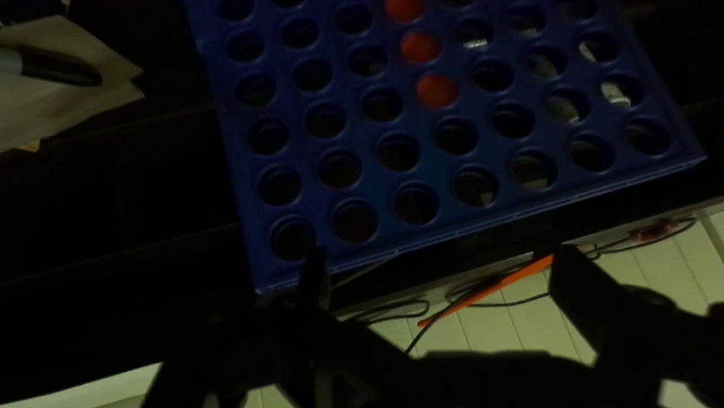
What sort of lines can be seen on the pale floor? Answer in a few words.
Thin, straight, parallel lines, like plank seams
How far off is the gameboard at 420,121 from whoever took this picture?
approx. 244 millimeters
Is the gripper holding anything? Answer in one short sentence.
No, the gripper's dark jaws are open and don't appear to be holding anything.
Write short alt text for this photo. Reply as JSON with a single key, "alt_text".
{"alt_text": "A dim view from a gripper camera of a blue game grid with a few orange-red discs, above a dark surface with cables and a pale floor below."}
